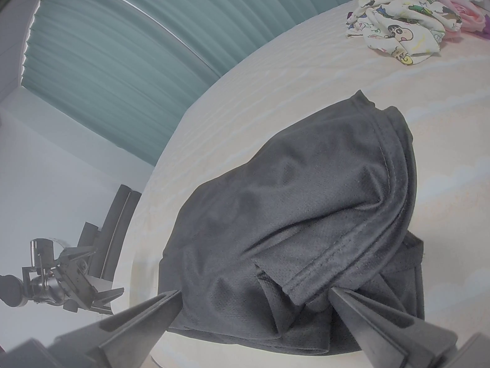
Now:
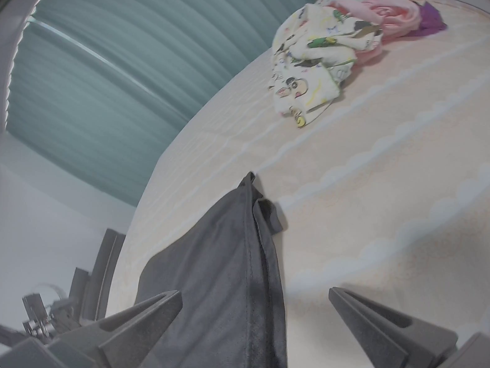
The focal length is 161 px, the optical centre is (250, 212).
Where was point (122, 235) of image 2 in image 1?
[137, 192]
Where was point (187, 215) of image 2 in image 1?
[259, 134]
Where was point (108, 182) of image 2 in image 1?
[127, 136]
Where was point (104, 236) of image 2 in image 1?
[117, 192]
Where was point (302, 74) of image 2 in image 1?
[405, 26]
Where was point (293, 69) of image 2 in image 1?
[392, 20]
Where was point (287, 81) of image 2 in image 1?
[387, 28]
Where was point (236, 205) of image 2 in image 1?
[365, 104]
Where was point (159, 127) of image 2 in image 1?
[189, 81]
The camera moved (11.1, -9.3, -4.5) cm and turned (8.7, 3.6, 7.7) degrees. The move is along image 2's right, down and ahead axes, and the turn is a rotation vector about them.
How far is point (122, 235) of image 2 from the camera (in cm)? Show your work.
Match in image 1: (137, 192)
Lens distortion: too large to triangulate
Depth ~ 185.0 cm
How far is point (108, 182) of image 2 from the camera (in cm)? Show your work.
Match in image 1: (127, 136)
Lens distortion: too large to triangulate
Depth ~ 170.7 cm
